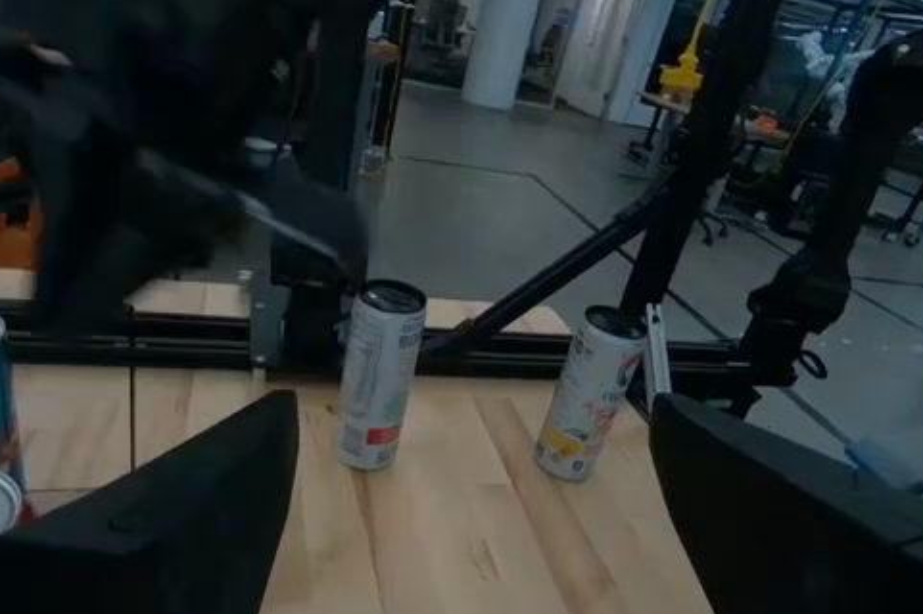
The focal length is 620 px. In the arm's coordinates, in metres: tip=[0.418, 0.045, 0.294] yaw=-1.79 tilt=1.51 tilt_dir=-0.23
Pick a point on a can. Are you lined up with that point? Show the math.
Can: pixel (388, 304)
Spot straight below the gripper: below the image
Offset right in the image ≈ -0.027 m
Offset up in the image ≈ 0.341 m
Image right, in the arm's axes = (cos(yaw), sin(yaw)) = (cos(-1.79), sin(-1.79)) = (-0.217, -0.976)
Image up, in the arm's axes = (-sin(yaw), cos(yaw)) = (0.976, -0.217)
Move = offset right · image right + offset up · image up = -0.027 · (-0.217, -0.976) + 0.341 · (0.976, -0.217) = (0.339, -0.048) m
New position = tip + move = (0.418, 0.045) + (0.339, -0.048) = (0.757, -0.003) m
Distance to move = √(0.339² + (-0.048)²) = 0.342 m
Lined up (within 0.02 m)? 0.342 ≥ 0.02, so no
